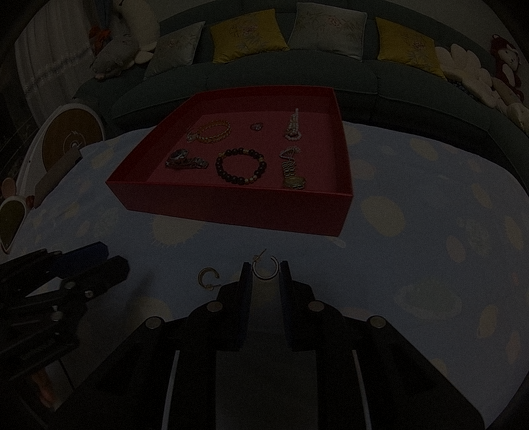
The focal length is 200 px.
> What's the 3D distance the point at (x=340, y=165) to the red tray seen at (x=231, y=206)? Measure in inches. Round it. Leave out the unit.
4
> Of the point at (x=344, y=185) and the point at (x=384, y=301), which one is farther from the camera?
point at (x=344, y=185)
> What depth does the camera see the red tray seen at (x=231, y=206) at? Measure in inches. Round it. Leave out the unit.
6
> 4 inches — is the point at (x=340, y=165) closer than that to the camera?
No.
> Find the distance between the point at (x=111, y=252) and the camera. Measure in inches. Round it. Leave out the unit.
7
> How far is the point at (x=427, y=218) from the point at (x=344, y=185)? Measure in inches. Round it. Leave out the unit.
4
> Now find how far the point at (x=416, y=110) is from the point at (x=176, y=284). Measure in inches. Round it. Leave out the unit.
37
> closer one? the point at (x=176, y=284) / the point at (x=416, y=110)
point at (x=176, y=284)
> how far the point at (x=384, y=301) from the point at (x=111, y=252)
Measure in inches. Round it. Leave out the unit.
10
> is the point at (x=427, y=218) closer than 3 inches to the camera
No.
